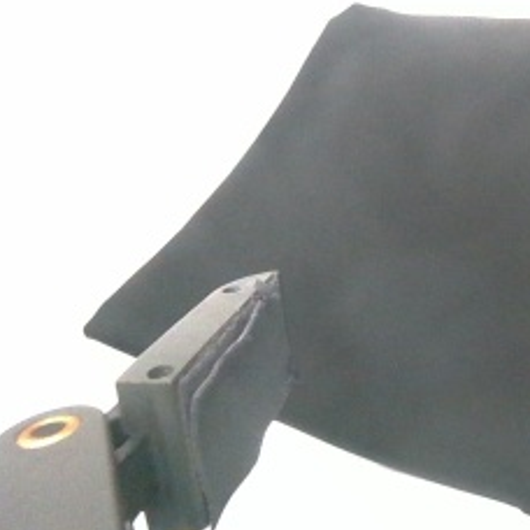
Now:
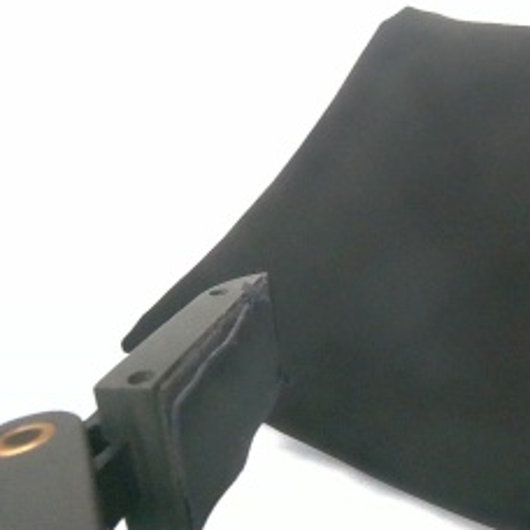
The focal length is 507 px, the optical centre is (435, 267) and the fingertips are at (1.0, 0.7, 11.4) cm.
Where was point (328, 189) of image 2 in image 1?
[285, 178]
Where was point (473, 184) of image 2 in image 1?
[421, 169]
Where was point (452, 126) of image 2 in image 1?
[399, 115]
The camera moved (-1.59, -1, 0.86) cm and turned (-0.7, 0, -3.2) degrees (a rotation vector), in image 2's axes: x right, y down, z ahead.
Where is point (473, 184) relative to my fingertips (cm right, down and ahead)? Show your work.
In image 1: (421, 169)
Lens distortion: small
Corrected for the turn = (421, 169) rotated by (0.7, 0, 3.2) degrees = (427, 162)
Shift in x = 427 - 473 = -46 px
Pixels from centre = 427 - 435 = -8 px
Depth = (focal length × move right - pixels from centre × move ahead) / shift = (507 × (-1.59) - (-8) × 0.86) / (-46) = (-806.13 - (-6.88)) / (-46) = -799.25 / (-46) = 17.4 cm
Right of the camera = (x - centre x) × depth / focal length = (473 - 435) × 17.4 / 507 = 1.3 cm
Down from the camera = (y - centre y) × depth / focal length = (184 - 267) × 17.4 / 507 = -2.8 cm
Offset = (right, down, depth) - fingertips = (1.3, -2.8, 17.4) - (1.0, 0.7, 11.4) = (0.3, -3.5, 6.0) cm
Between the fingers? no
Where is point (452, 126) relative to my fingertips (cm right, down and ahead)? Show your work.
In image 1: (399, 115)
Lens distortion: small
Corrected for the turn = (399, 115) rotated by (0.7, 0, 3.2) degrees = (408, 106)
Shift in x = 408 - 452 = -44 px
Pixels from centre = 408 - 435 = -27 px
Depth = (focal length × move right - pixels from centre × move ahead) / shift = (507 × (-1.59) - (-27) × 0.86) / (-44) = (-806.13 - (-23.22)) / (-44) = -782.91 / (-44) = 17.8 cm
Right of the camera = (x - centre x) × depth / focal length = (452 - 435) × 17.8 / 507 = 0.6 cm
Down from the camera = (y - centre y) × depth / focal length = (126 - 267) × 17.8 / 507 = -5.0 cm
Offset = (right, down, depth) - fingertips = (0.6, -5.0, 17.8) - (1.0, 0.7, 11.4) = (-0.4, -5.7, 6.4) cm
Between the fingers? no
